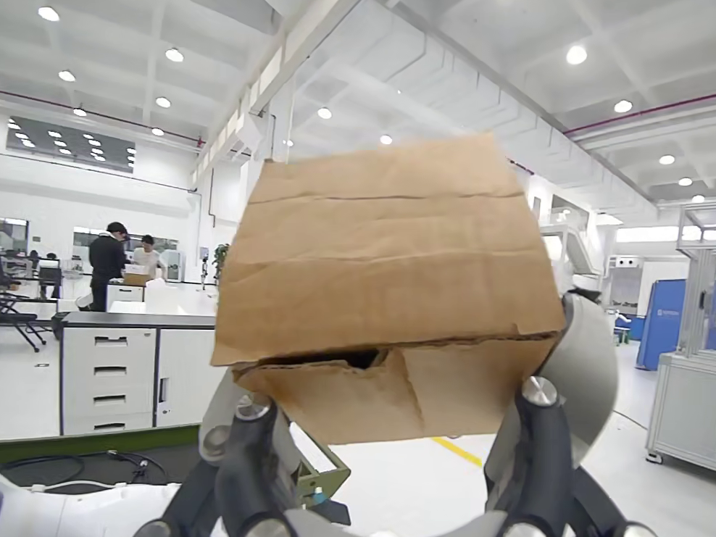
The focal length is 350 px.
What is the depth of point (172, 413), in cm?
182.0
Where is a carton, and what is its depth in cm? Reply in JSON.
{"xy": [388, 251], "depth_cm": 8.7}
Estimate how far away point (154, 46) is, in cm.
402.7
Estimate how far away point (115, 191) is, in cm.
585.5
